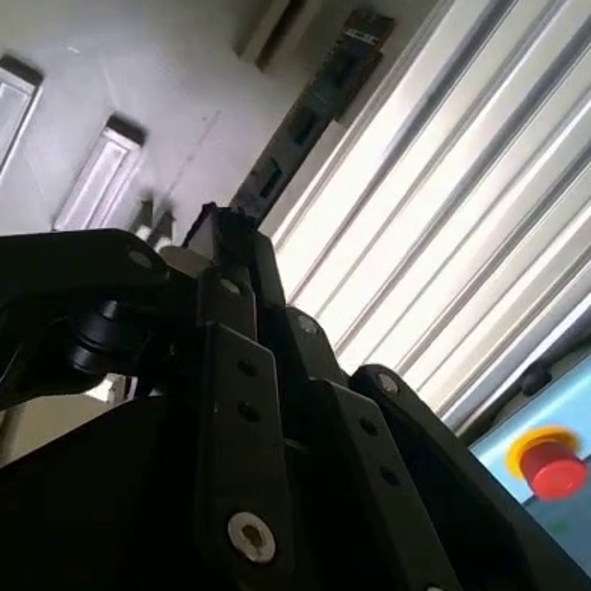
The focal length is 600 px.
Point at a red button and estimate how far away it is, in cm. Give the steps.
Location: (553, 472)
Opposite edges: (539, 443), (569, 495)
Size in pixels = sqrt((569 - 539)^2 + (495 - 443)^2) = 60 px
True size ≈ 3.0 cm
Distance = focal length * true size / size in pixels = 600 * 3.0 / 60 = 30.0 cm
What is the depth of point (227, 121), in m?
0.25
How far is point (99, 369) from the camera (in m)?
0.11
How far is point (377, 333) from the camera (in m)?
0.32
